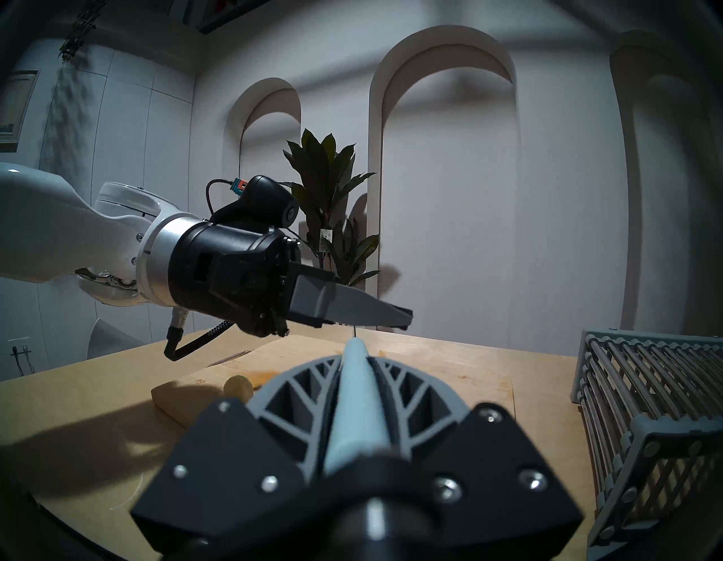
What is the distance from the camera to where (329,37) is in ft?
5.197

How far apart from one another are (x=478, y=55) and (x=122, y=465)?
210.5 centimetres

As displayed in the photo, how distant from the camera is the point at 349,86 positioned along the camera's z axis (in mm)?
1556

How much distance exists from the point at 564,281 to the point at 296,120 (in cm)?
202.3

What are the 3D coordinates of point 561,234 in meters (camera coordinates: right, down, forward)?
(0.933, -0.215, 1.160)

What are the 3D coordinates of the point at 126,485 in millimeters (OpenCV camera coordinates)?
(-175, 154, 159)

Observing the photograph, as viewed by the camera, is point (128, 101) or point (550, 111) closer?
point (550, 111)

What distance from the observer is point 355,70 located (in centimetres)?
153.0

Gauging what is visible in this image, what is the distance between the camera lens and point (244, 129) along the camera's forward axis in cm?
221.5

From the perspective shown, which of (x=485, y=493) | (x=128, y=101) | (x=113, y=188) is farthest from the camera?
(x=128, y=101)

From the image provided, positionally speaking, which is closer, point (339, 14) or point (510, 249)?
point (510, 249)

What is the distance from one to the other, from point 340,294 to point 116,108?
8.582 ft

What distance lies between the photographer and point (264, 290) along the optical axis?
0.611 ft

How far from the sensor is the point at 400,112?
1636mm

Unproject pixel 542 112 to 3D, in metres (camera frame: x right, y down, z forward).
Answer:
(0.875, -0.802, 1.135)

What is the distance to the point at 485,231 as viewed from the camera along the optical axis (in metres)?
1.481

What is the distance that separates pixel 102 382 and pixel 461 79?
1.983 m

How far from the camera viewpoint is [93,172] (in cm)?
156.6

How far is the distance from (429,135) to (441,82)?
332 mm

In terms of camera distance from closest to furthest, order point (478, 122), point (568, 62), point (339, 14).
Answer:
1. point (568, 62)
2. point (478, 122)
3. point (339, 14)

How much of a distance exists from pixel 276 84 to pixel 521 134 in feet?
5.706

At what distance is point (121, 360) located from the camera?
381mm
